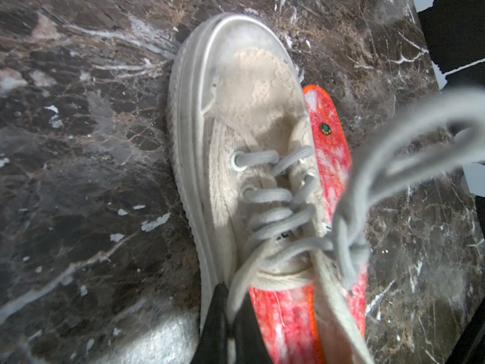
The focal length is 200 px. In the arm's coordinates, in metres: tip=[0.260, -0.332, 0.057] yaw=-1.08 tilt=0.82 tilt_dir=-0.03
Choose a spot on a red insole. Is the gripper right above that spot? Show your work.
Red insole: at (283, 318)
Going straight down, the gripper lands at: (194, 273)
Error right in the picture ≈ 0.028 m
Error up in the picture ≈ -0.013 m
Picture right, in the arm's axes = (cos(yaw), sin(yaw)) = (cos(-1.08), sin(-1.08)) = (0.471, -0.882)
Picture up, in the arm's axes = (-sin(yaw), cos(yaw)) = (0.882, 0.471)
Move = error right × picture right + error up × picture up = 0.028 × (0.471, -0.882) + (-0.013) × (0.882, 0.471) = (0.002, -0.031) m
Goal = tip + move = (0.260, -0.332) + (0.002, -0.031) = (0.262, -0.363) m
Length of the move = √(0.002² + (-0.031)²) = 0.031 m
Lined up (within 0.02 m)? 0.031 ≥ 0.02, so no
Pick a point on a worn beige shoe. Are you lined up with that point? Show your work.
Worn beige shoe: at (255, 104)
Going straight down, the gripper lands at: (194, 273)
Error right in the picture ≈ 0.019 m
Error up in the picture ≈ 0.095 m
Picture right, in the arm's axes = (cos(yaw), sin(yaw)) = (cos(-1.08), sin(-1.08)) = (0.471, -0.882)
Picture up, in the arm's axes = (-sin(yaw), cos(yaw)) = (0.882, 0.471)
Move = error right × picture right + error up × picture up = 0.019 × (0.471, -0.882) + 0.095 × (0.882, 0.471) = (0.093, 0.028) m
Goal = tip + move = (0.260, -0.332) + (0.093, 0.028) = (0.353, -0.304) m
Length of the move = √(0.093² + 0.028²) = 0.097 m
Lined up (within 0.02 m)? 0.097 ≥ 0.02, so no
